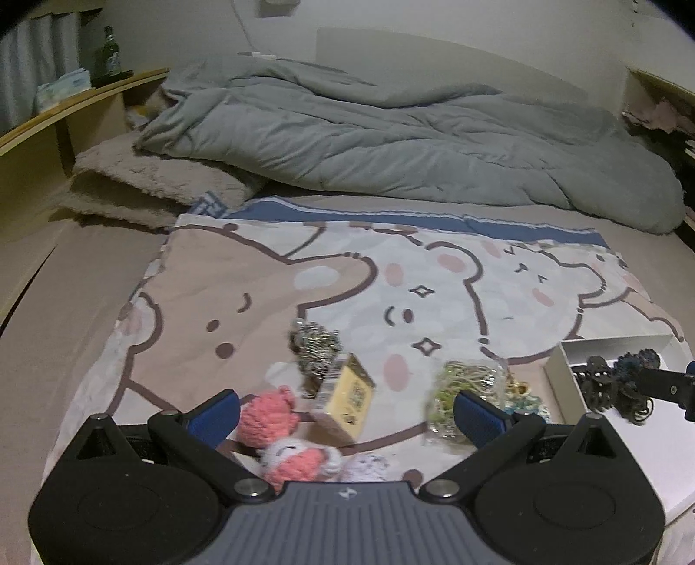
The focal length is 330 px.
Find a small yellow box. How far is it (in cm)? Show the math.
Position in the image: (346, 391)
Endpoints: (332, 434), (356, 357)
Span in pixels = √((356 − 332)² + (434 − 357)²) = 81 px
Real span ≈ 7.9 cm
Distance = focal length × real span / span in pixels = 330 × 7.9 / 81 = 32.2 cm
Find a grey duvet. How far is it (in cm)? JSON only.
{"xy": [293, 122], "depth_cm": 61.3}
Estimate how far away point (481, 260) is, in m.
0.513
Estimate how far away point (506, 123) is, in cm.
80.4
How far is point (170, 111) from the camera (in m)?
0.461
